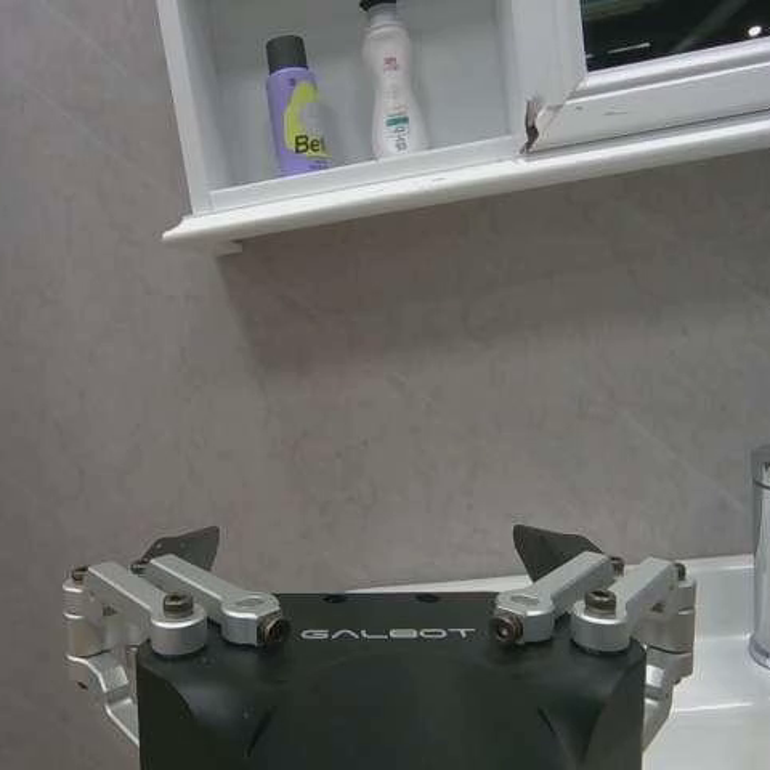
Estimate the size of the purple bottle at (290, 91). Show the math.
Physical size ≈ 11.1 cm
Edges: (281, 38), (306, 172)
Apparent size = sqrt((306 - 281)^2 + (172 - 38)^2) = 136 px
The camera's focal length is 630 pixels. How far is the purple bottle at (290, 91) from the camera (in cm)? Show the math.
Distance from the camera = focal length * physical size / apparent size = 630 * 11.1 / 136 = 51.4 cm
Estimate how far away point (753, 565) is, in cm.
58.4
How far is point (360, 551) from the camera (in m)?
0.66
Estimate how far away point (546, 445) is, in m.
0.62
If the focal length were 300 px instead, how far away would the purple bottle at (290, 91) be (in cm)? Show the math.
Distance from the camera = focal length * physical size / apparent size = 300 * 11.1 / 136 = 24.5 cm
